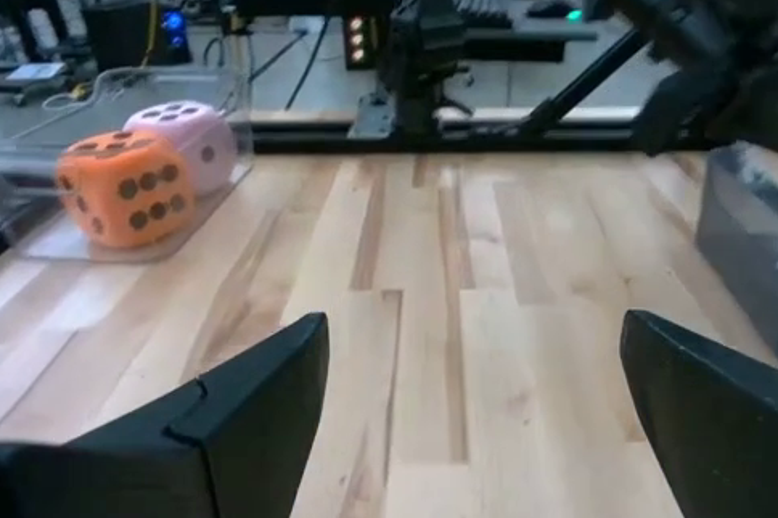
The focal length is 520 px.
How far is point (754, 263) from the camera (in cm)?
35.8
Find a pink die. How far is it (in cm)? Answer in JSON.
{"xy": [182, 121], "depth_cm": 50.3}
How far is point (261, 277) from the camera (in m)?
0.424
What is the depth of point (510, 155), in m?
0.635
